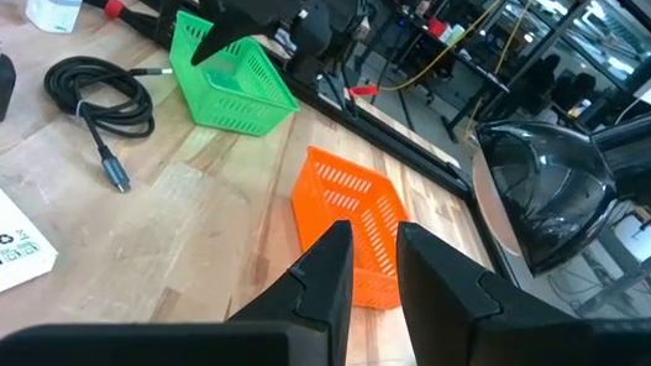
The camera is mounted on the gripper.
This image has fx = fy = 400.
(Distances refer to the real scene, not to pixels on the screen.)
Measured point to point, point (619,270) and point (93,192) are 357.6 cm apart.
From the viewpoint of this photo, point (416,120) is 341.3 cm away.
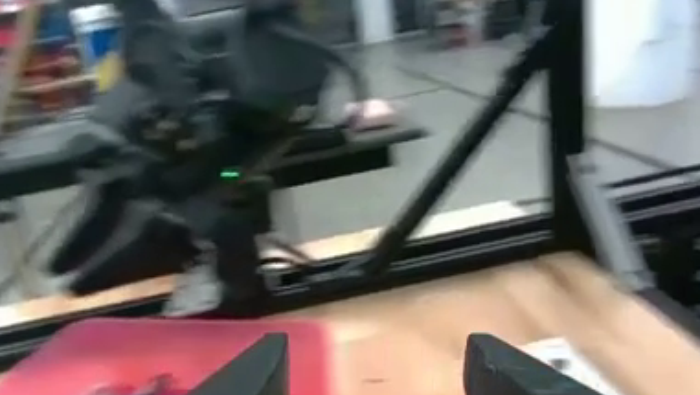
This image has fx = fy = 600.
Measured point to point, point (485,125) and point (610,320) are 22.4 cm apart.
From the viewpoint of this photo, point (678,13) is 362.4 cm away.
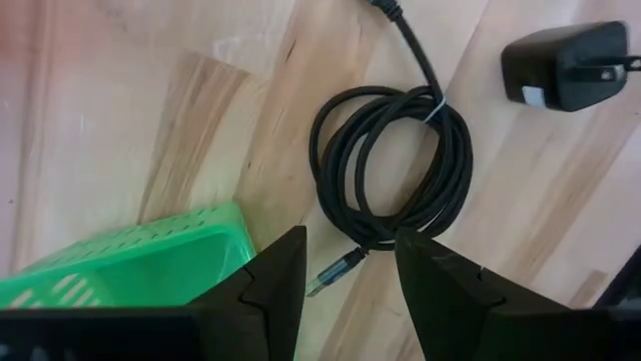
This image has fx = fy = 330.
Measured point to point, point (580,49) and point (151,226) are 20.9 cm apart.
From the viewpoint of this photo, point (411,82) is 16.6 cm away.
